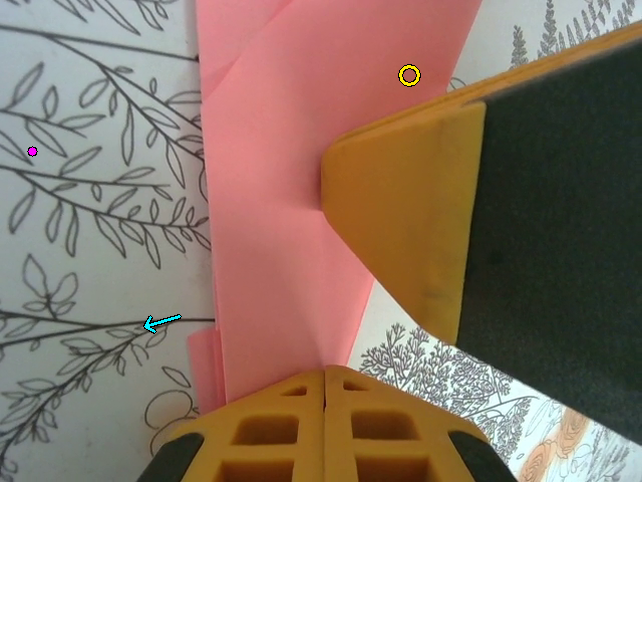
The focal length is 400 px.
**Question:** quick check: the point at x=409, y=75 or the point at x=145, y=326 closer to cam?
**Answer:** the point at x=145, y=326

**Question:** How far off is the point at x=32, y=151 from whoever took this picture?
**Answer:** about 5.6 centimetres

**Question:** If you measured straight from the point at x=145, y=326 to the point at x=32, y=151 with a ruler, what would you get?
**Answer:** about 3.3 centimetres

